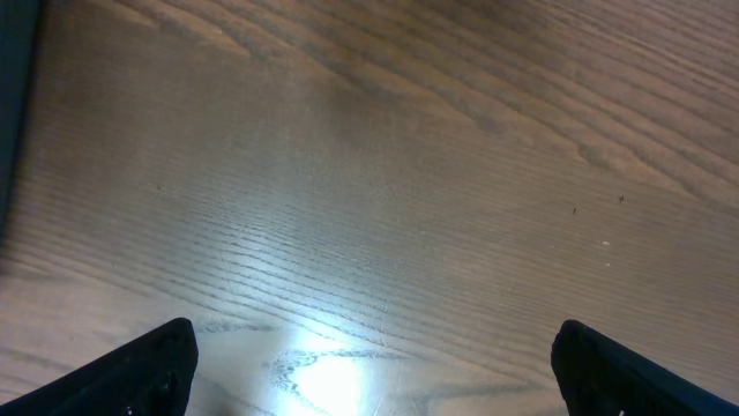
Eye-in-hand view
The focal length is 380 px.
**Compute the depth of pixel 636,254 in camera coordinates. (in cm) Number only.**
29.1

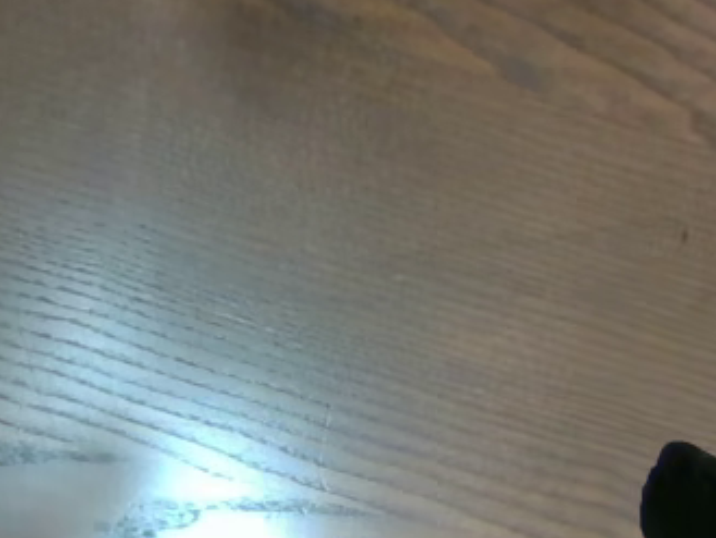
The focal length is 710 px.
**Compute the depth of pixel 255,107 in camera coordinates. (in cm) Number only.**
25.7

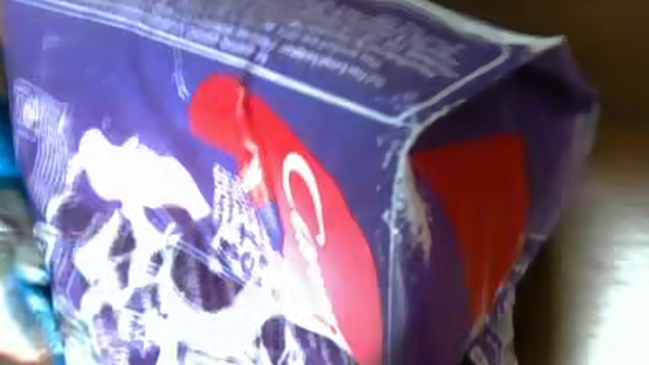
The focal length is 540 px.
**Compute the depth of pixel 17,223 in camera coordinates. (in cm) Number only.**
22.2

